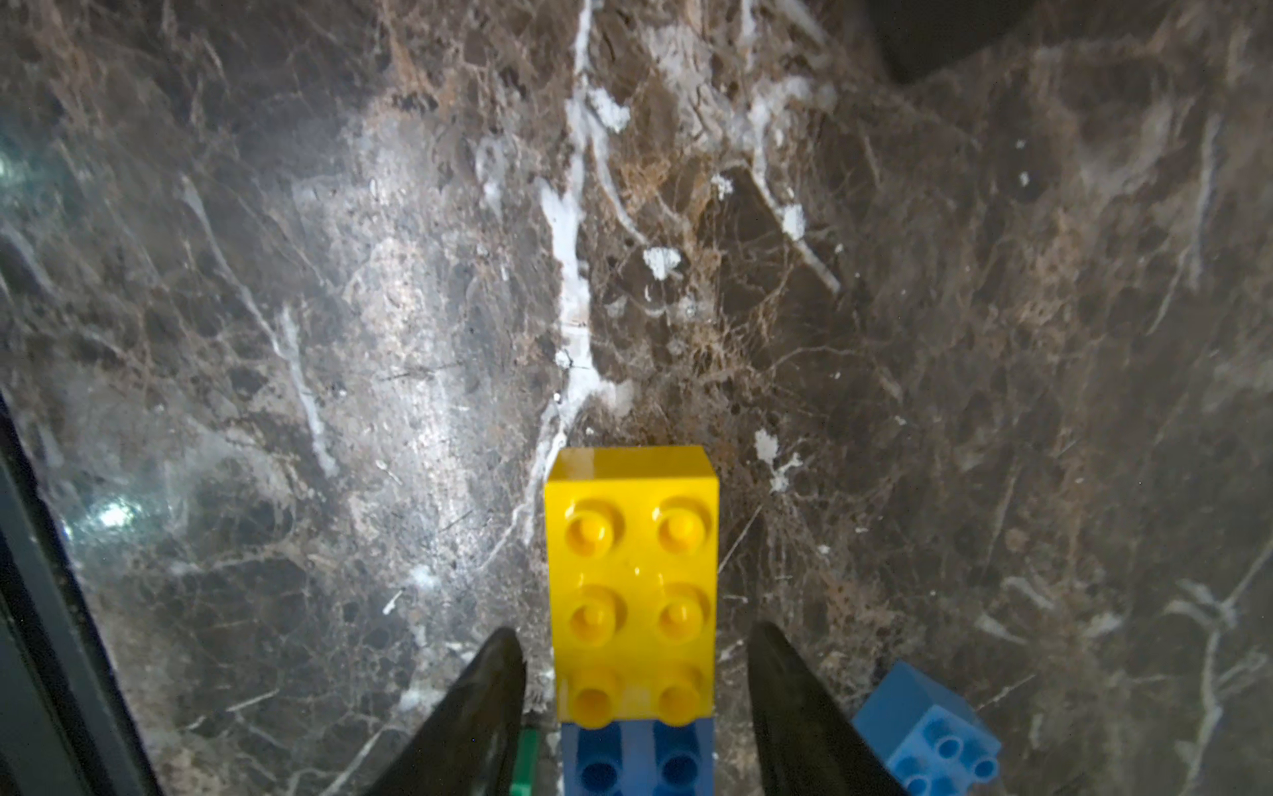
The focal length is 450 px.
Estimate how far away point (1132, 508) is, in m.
0.156
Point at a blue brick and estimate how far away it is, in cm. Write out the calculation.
Position in the image: (634, 758)
Opposite edges: (563, 757), (711, 757)
Span in pixels = 711 - 563 = 148 px
Real span ≈ 3.0 cm
Depth = focal length × real span / span in pixels = 450 × 3.0 / 148 = 9.1 cm
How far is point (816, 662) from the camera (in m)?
0.160
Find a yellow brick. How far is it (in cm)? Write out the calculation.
Position in the image: (630, 501)
Opposite edges: (550, 588), (716, 585)
Span in pixels = √((716 - 550)² + (588 - 585)²) = 166 px
Real span ≈ 3.1 cm
Depth = focal length × real span / span in pixels = 450 × 3.1 / 166 = 8.4 cm
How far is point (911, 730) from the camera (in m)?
0.146
